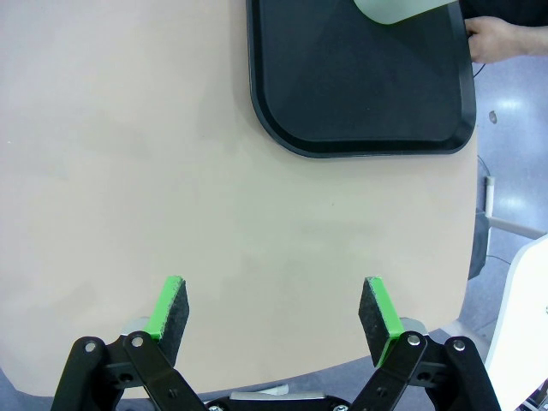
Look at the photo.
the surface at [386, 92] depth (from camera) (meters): 0.279
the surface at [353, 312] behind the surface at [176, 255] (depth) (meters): 0.063
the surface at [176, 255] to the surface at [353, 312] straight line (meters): 0.197
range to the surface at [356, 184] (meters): 0.294
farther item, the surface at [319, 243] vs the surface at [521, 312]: surface at [521, 312]
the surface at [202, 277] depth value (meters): 0.270
